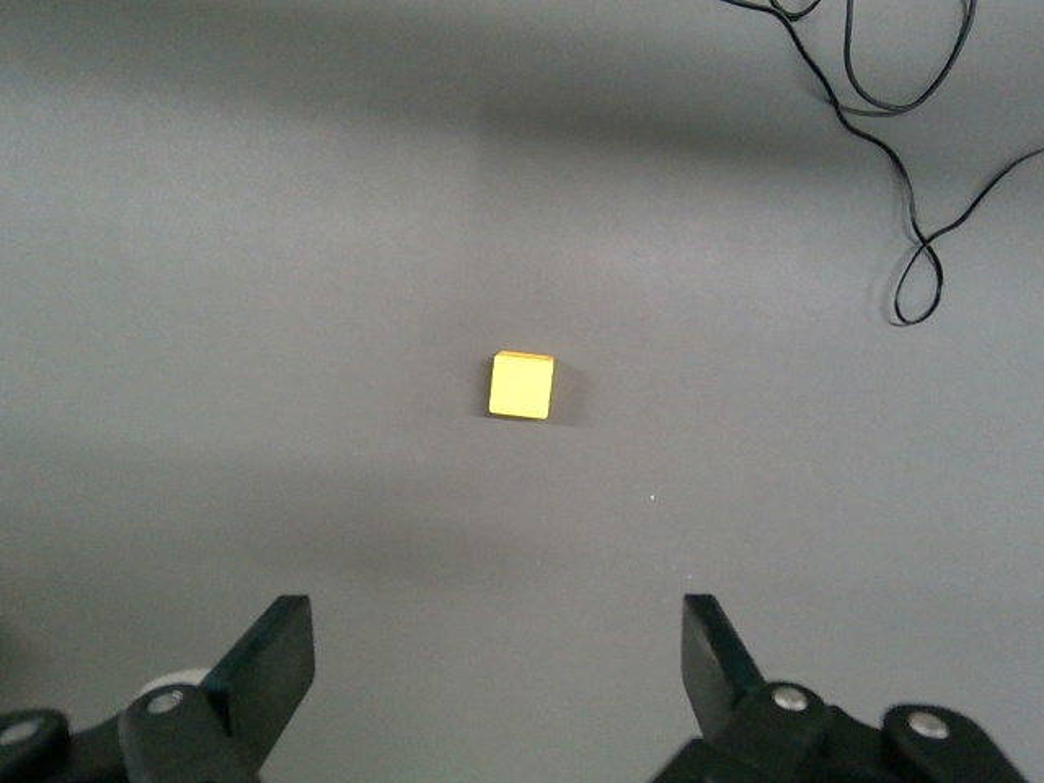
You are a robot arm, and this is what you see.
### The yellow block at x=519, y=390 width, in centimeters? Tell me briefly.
roughly 5.0 centimeters

